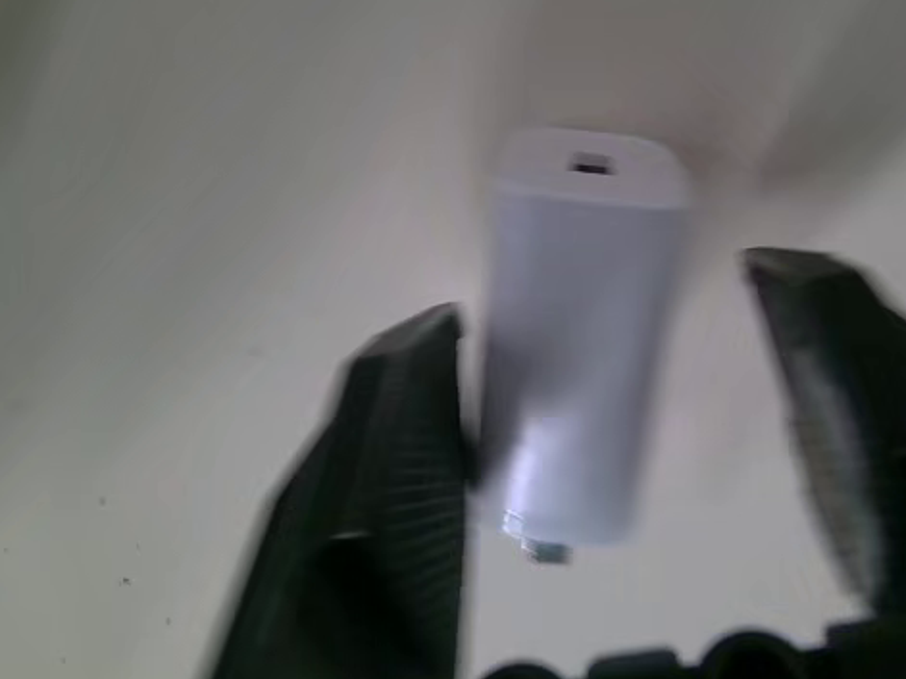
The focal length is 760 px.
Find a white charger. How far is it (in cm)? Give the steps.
Pixel: (579, 349)
Edges: (485, 334), (658, 358)
Size in the image = sqrt((658 - 485)**2 + (358 - 334)**2) = 175 px
Physical size ~ 2.1 cm
Distance = focal length * physical size / size in the image = 760 * 2.1 / 175 = 9.1 cm
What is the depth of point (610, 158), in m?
0.10
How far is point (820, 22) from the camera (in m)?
0.10
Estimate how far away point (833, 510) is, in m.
0.08
